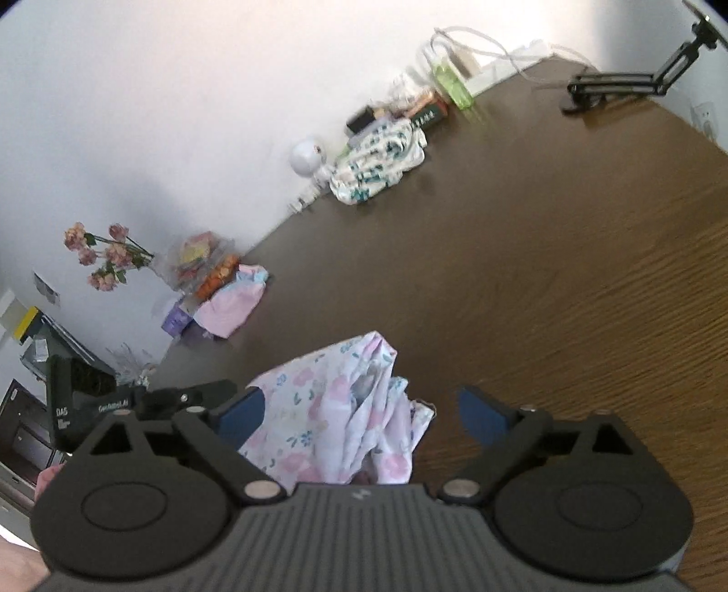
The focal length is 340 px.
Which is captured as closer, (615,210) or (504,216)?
(615,210)

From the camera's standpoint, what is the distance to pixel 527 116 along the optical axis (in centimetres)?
32.8

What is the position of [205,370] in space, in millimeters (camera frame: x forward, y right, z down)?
(564, -287, 109)

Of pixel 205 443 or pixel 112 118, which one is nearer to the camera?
pixel 205 443

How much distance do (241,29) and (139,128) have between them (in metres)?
0.452

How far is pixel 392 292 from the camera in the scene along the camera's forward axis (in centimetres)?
29.8

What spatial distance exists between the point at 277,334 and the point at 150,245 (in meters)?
0.998

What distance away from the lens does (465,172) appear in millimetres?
345

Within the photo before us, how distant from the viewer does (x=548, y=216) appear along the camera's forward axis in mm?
213

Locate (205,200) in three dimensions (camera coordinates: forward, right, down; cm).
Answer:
(89.9, -47.1, -32.7)

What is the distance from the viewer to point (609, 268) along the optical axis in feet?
0.506

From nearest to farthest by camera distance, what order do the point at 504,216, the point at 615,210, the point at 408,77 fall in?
the point at 615,210
the point at 504,216
the point at 408,77

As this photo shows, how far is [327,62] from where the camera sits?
1.836 ft

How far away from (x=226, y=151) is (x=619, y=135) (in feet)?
2.784

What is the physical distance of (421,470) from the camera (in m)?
0.161

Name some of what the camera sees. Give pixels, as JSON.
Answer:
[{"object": "floral garment", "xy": [337, 410]}]

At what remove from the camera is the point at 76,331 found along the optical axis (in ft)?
7.297

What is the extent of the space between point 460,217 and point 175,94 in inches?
32.21
